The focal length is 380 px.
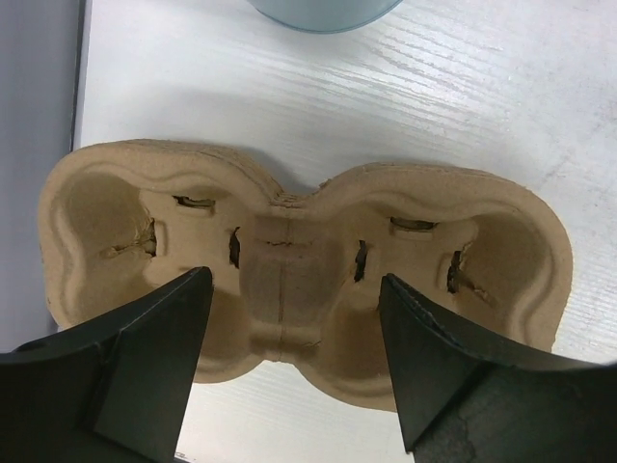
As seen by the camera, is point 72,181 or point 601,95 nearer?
point 72,181

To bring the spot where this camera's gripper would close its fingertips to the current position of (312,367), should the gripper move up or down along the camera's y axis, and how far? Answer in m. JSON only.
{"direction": "down", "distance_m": 0.040}

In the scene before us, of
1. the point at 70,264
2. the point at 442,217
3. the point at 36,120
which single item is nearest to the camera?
the point at 442,217

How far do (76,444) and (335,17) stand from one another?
0.183 meters

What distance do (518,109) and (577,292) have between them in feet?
0.346

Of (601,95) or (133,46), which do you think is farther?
(133,46)

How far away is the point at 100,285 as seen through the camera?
0.172 metres

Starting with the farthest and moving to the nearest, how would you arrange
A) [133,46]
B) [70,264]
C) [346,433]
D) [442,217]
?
[346,433] → [133,46] → [70,264] → [442,217]

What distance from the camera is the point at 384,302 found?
136mm

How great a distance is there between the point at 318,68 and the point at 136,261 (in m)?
0.134

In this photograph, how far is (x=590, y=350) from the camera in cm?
21.4

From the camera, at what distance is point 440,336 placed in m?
0.084

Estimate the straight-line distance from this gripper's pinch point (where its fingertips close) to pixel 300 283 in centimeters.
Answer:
0.4

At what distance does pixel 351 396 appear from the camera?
0.164m

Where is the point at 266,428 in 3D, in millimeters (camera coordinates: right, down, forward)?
(-28, 137, 267)

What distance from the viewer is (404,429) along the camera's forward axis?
0.107 m

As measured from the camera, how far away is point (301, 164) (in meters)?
0.203

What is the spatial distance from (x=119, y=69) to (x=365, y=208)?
15.6 cm

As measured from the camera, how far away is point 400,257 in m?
0.185

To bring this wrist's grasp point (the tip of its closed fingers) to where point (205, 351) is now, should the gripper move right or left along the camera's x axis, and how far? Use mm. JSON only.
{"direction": "left", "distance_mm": 41}

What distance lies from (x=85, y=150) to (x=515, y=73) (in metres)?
0.190

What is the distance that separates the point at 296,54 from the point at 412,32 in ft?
0.182

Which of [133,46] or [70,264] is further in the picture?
[133,46]

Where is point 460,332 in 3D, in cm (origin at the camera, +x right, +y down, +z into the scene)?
(3.5, 2.2, 8.7)

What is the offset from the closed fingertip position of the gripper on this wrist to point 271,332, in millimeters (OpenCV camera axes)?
(-10, 25, 16)

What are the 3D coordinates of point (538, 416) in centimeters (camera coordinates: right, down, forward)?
(3.1, 2.4, 5.1)

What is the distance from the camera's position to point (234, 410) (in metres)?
0.266
